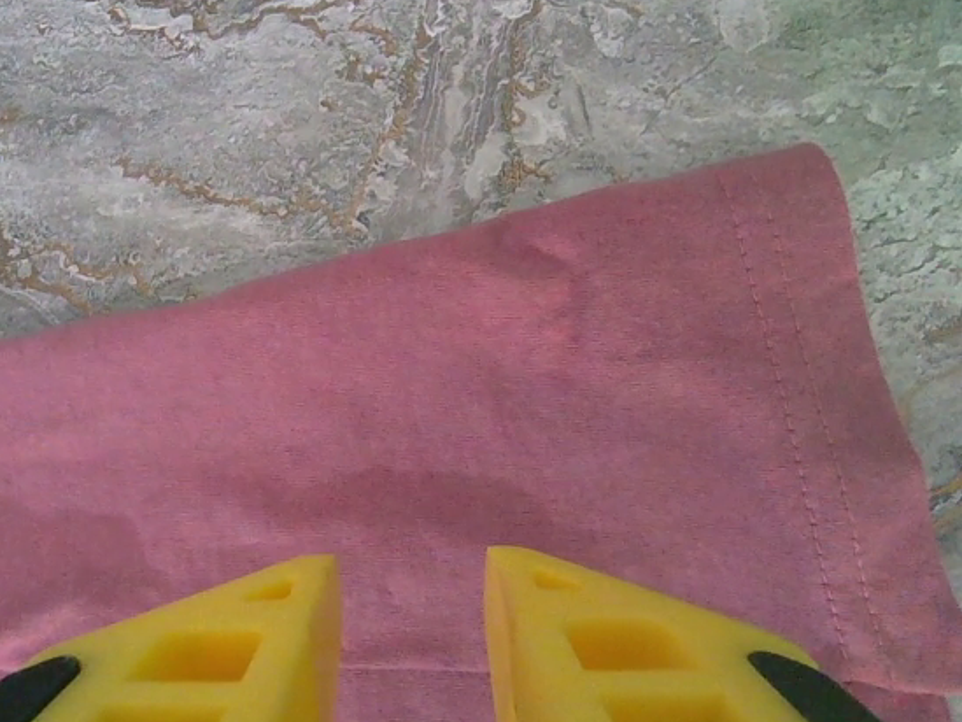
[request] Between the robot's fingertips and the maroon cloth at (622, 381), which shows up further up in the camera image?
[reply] The maroon cloth at (622, 381) is further up in the camera image.
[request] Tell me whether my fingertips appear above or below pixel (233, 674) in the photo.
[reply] The fingertips appear above pixel (233, 674) in the photo.
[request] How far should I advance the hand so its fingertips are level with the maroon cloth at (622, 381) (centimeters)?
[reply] That'd be 5.5 cm.
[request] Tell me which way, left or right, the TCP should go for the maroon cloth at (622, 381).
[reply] Hmm, right.
